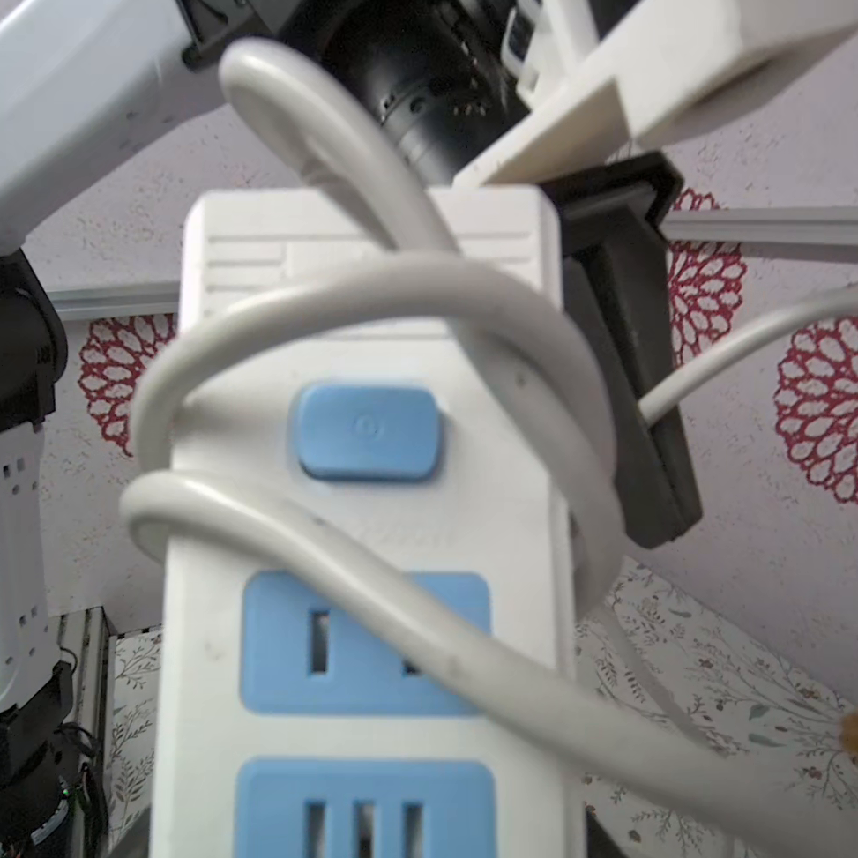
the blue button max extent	0.020 m
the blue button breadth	0.012 m
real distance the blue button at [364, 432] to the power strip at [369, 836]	0.049 m
